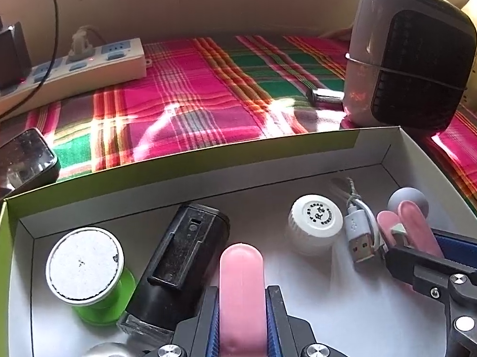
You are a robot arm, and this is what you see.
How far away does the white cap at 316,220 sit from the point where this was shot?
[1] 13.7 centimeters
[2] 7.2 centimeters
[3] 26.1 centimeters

1

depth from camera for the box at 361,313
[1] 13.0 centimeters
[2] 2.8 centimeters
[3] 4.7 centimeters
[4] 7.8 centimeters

1

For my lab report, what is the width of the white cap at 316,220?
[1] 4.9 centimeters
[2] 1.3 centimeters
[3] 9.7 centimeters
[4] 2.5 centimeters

4

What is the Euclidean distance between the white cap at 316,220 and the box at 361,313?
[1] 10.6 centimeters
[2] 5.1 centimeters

2

